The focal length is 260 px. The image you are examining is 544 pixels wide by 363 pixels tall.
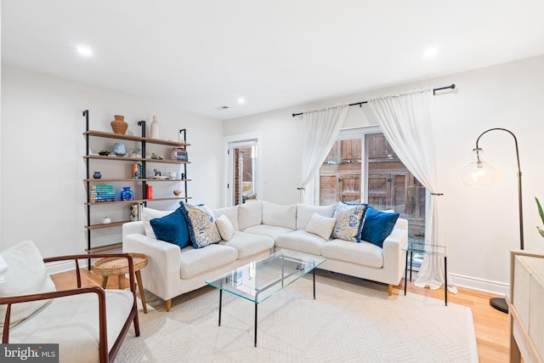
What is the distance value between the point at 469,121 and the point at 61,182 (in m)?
5.18

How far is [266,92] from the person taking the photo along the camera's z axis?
3.81 metres

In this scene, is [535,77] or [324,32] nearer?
[324,32]

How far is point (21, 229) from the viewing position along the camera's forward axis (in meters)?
3.12

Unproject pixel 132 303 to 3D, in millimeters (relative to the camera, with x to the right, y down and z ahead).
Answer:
(-968, 848, 1776)

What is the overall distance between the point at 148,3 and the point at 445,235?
3.86m

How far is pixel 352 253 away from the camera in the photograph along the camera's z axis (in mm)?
2846

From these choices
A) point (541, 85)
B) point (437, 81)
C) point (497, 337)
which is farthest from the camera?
point (437, 81)

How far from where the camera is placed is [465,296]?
110 inches

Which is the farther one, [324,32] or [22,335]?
[324,32]

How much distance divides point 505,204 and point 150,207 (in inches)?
192

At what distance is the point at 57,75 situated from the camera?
10.7 ft

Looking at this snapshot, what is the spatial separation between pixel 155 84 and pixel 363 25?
273cm

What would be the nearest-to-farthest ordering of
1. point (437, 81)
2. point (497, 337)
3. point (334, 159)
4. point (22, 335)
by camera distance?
point (22, 335) < point (497, 337) < point (437, 81) < point (334, 159)

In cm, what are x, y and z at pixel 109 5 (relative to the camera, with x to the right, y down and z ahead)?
(-123, -132, 193)

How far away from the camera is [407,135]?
3.31 metres

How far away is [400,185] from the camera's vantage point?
142 inches

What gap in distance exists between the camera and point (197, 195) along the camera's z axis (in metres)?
5.08

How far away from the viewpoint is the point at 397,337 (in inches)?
80.0

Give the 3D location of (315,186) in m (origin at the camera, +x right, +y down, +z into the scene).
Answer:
(0.74, 0.09, 4.34)

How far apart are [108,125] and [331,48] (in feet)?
10.9

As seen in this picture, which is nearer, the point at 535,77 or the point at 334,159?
the point at 535,77

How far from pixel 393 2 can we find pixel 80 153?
13.2ft
